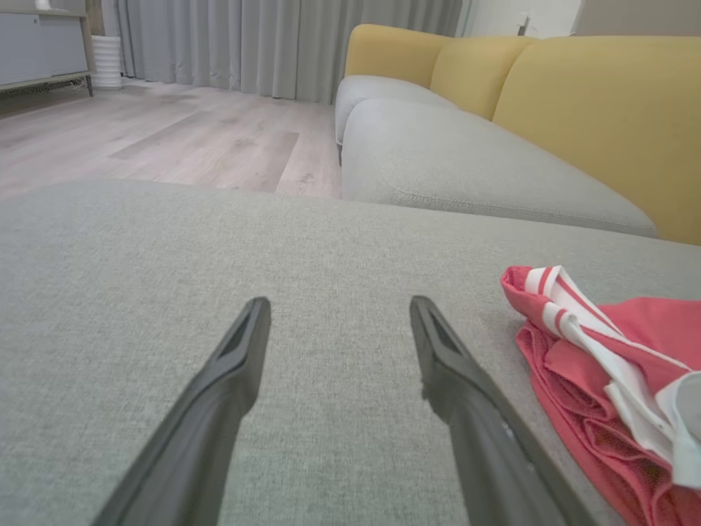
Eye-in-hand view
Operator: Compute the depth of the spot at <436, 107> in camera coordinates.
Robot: 52.6 inches
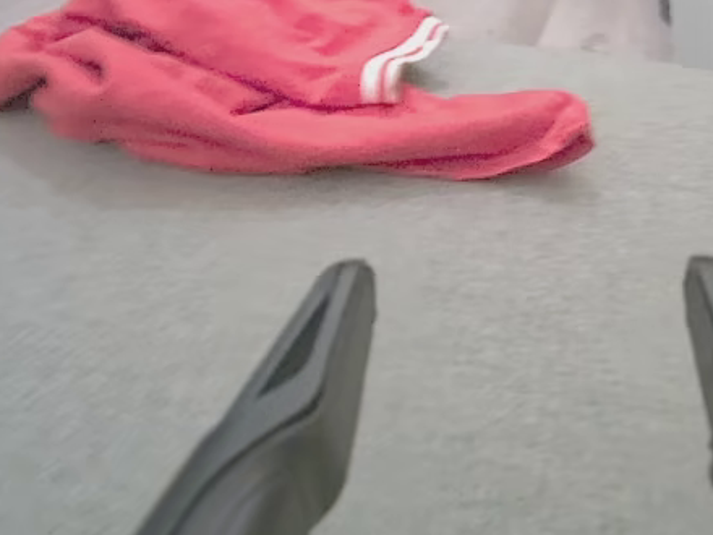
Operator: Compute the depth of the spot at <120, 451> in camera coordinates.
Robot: 8.4 inches
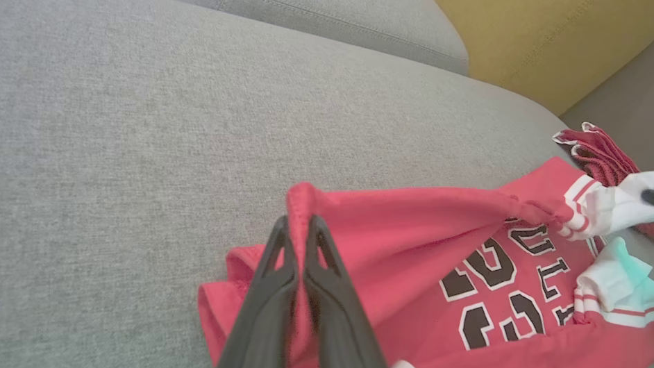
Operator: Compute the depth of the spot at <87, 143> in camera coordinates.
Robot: 6.2 inches
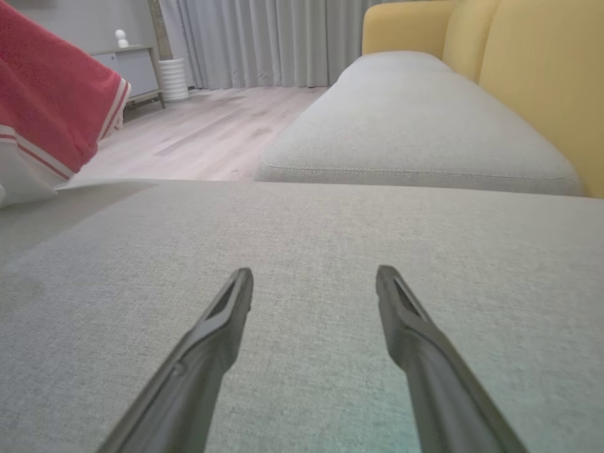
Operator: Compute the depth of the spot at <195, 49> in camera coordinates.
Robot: 141.0 inches
